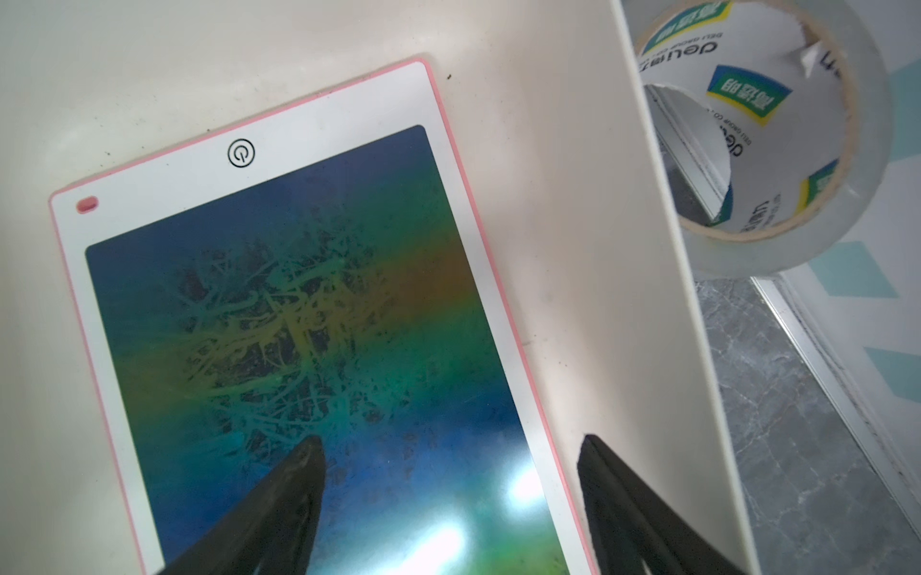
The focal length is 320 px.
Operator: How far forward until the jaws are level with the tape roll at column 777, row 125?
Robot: It's 8.3 centimetres.
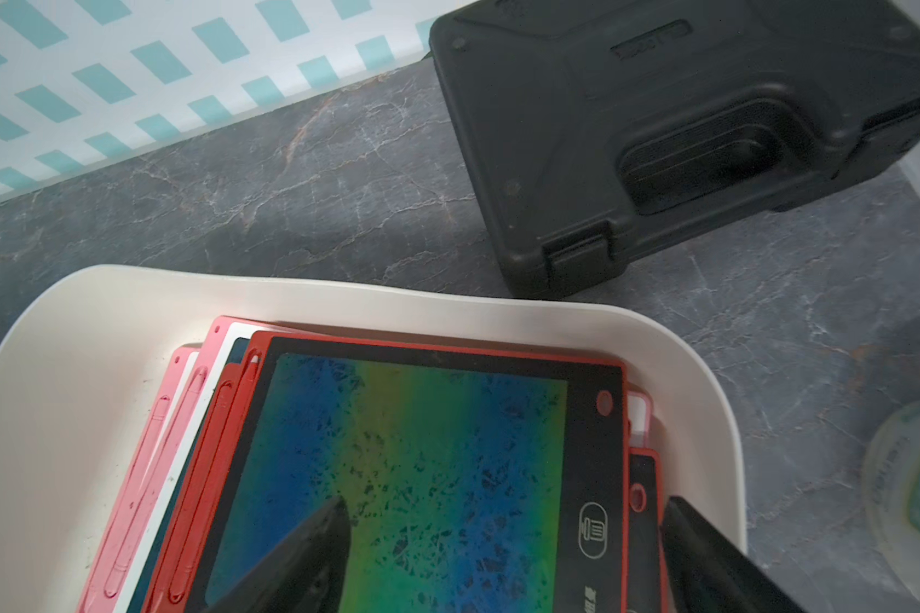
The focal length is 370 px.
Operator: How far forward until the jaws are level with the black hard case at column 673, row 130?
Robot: It's 15.3 centimetres.
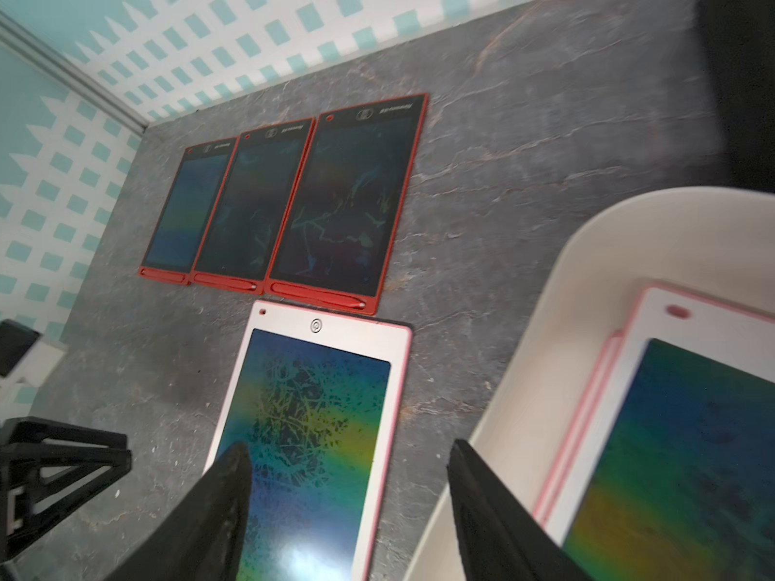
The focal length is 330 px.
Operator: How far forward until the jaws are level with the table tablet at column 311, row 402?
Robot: It's 15.7 centimetres.
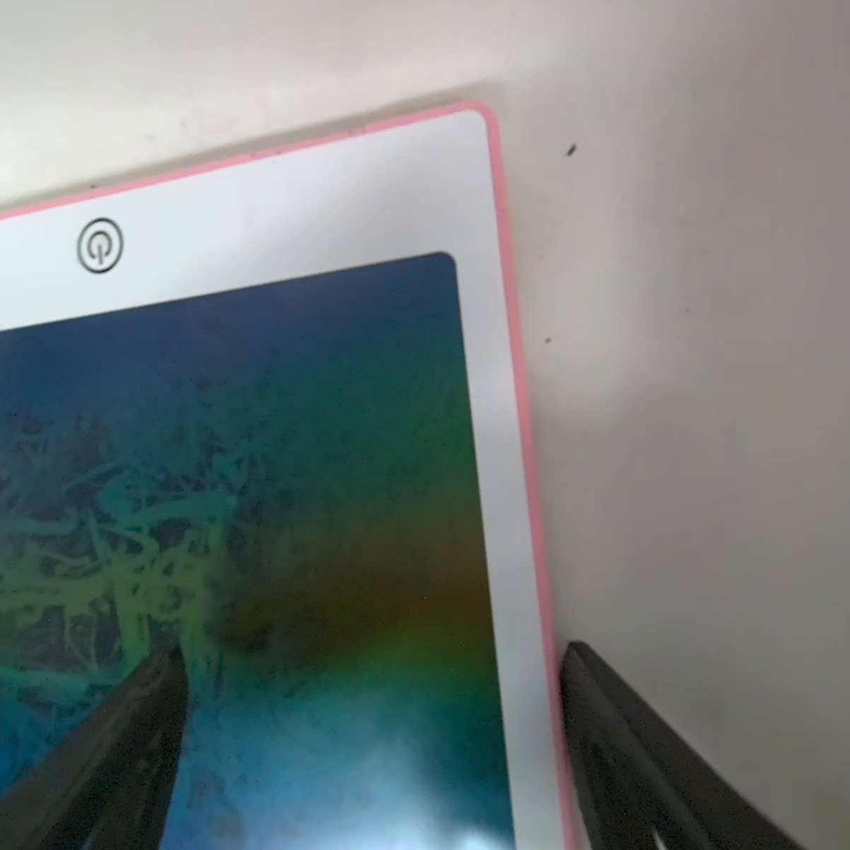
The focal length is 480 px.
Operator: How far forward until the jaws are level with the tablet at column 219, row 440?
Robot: It's 2.8 centimetres.
